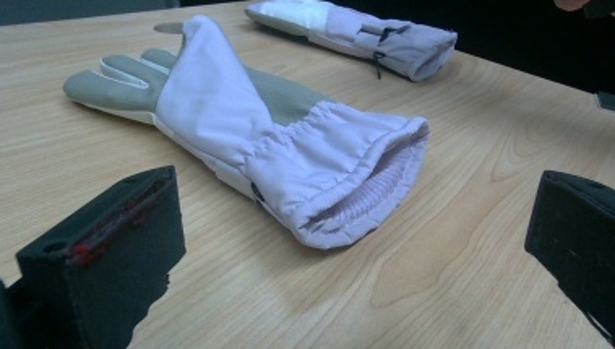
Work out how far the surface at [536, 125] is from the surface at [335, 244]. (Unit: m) 0.232 metres.
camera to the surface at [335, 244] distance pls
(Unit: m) 0.161 metres.
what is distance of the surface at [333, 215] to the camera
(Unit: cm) 16.3 centimetres.
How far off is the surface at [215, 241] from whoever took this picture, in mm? 167 millimetres.
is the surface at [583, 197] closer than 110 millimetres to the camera Yes.
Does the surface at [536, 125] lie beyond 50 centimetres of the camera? No.
